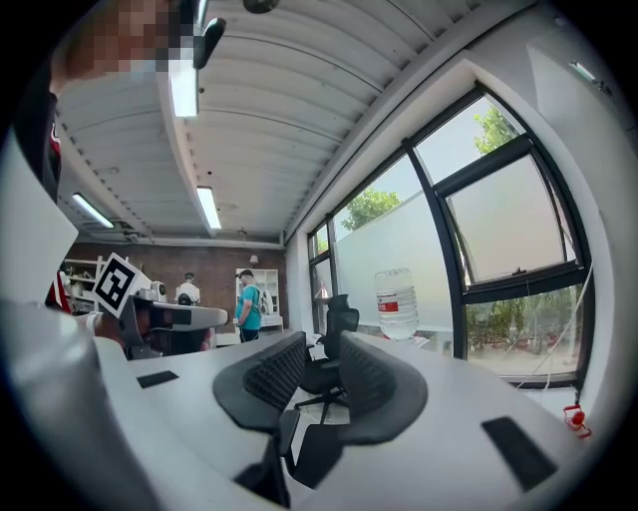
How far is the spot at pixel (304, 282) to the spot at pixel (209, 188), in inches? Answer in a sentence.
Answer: The vector from the spot at pixel (304, 282) to the spot at pixel (209, 188) has a length of 108.1 inches.
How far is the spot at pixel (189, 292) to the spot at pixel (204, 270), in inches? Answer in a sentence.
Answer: The vector from the spot at pixel (189, 292) to the spot at pixel (204, 270) has a length of 47.1 inches.
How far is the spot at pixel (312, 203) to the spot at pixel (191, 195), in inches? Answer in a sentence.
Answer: The vector from the spot at pixel (312, 203) to the spot at pixel (191, 195) has a length of 85.4 inches.
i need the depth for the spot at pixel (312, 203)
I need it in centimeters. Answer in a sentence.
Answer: The distance between the lens and the spot at pixel (312, 203) is 277.7 centimeters.
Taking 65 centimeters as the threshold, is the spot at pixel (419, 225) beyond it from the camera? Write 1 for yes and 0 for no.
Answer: 1
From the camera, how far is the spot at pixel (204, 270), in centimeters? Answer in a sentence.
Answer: The spot at pixel (204, 270) has a depth from the camera of 364.5 centimeters.
